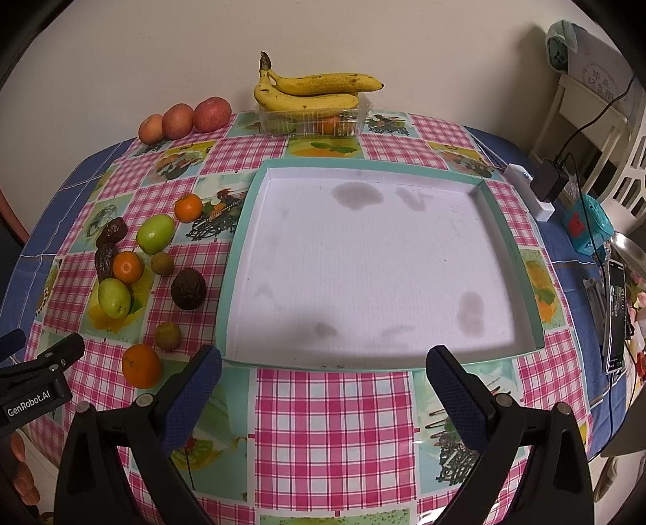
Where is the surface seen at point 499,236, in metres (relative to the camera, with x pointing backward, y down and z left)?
(-0.246, -0.034, -0.212)

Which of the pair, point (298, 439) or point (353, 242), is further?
point (353, 242)

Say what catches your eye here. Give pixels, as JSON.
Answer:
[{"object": "clear plastic box", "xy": [314, 118]}, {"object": "teal box", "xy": [586, 225]}]

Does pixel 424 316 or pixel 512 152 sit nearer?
pixel 424 316

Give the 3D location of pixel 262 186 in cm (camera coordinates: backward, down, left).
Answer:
(-28.0, -9.0, 7.1)

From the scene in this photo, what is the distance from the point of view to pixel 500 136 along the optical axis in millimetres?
463

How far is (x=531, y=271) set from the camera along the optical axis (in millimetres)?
234

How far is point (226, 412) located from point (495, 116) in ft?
2.428

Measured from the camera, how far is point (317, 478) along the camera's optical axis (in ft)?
0.431

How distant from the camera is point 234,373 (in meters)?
0.178

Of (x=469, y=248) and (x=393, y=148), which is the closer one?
(x=469, y=248)

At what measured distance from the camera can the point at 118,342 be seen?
0.183 metres

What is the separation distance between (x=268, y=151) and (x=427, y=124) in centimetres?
33.1

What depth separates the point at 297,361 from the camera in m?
0.184

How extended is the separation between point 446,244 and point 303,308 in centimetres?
16.5

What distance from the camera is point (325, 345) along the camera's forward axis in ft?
0.628

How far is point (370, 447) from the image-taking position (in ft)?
0.478

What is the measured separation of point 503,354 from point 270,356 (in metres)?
0.216
